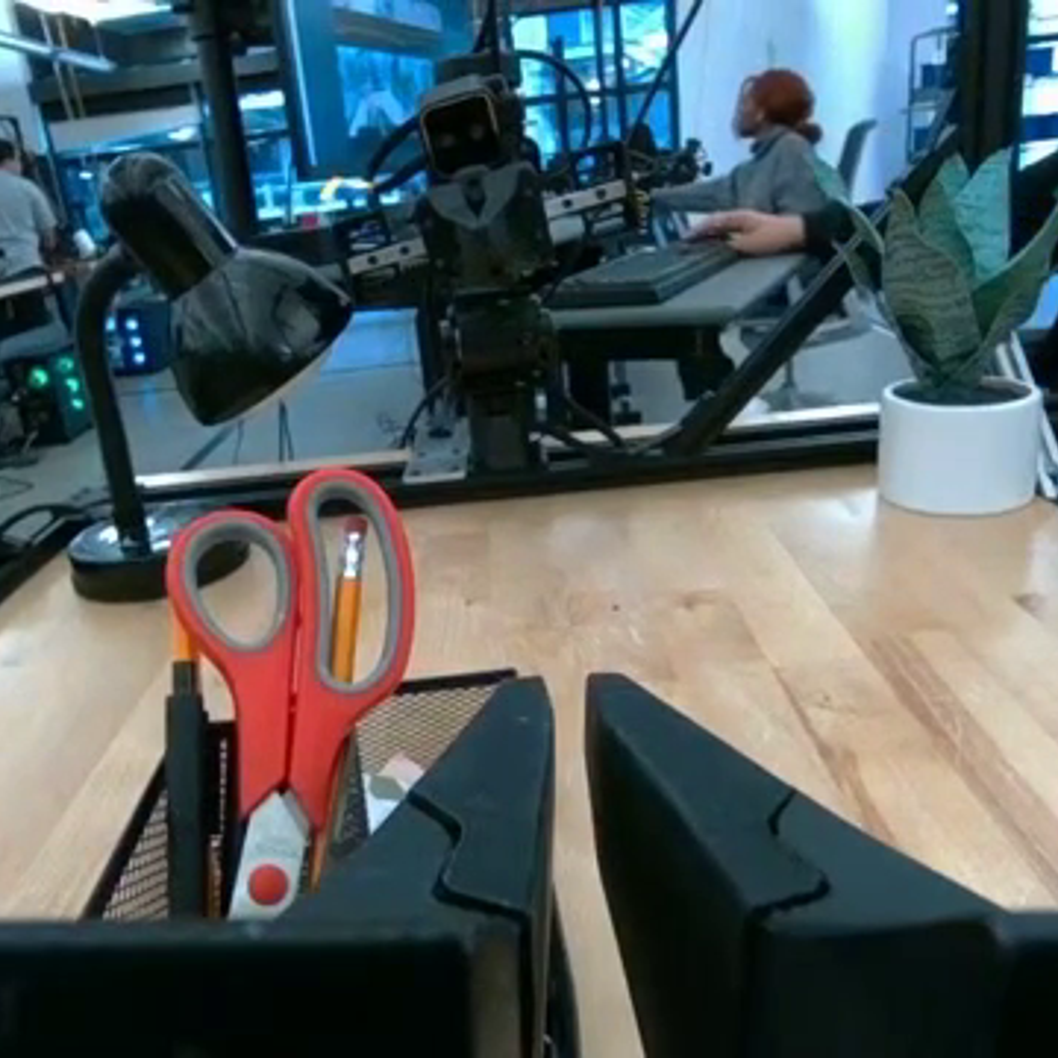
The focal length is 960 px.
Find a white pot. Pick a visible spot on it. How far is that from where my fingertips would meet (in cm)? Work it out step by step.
Where the fingertips would meet: pixel (557, 705), depth ≈ 11.0 cm
White pot: pixel (962, 451), depth ≈ 61.0 cm
Forward = object depth - fingertip depth = 61.0 - 11.0 = 50.0 cm
Right of the fingertips ≈ 30.8 cm
Down from the fingertips ≈ -7.6 cm
Straight-line distance = sqrt(forward^2 + right^2 + down^2) = sqrt(50.0^2 + 30.8^2 + (-7.6)^2) = 59.2 cm
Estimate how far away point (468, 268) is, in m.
0.554
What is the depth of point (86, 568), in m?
0.657
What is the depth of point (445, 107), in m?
0.573
